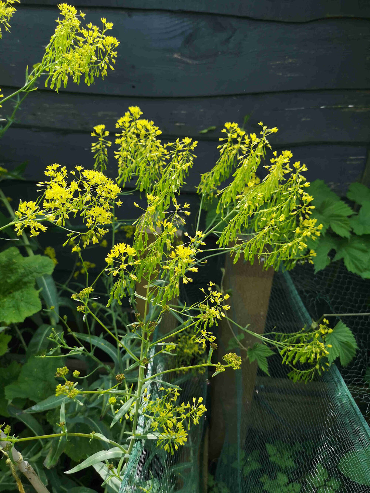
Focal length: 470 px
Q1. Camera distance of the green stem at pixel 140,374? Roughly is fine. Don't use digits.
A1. fifty-nine centimetres

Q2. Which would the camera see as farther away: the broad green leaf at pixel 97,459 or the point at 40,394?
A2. the point at 40,394

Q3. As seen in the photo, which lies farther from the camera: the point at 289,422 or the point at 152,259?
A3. the point at 289,422

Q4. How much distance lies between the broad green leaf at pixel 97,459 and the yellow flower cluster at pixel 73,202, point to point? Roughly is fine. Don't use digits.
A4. thirty-one centimetres

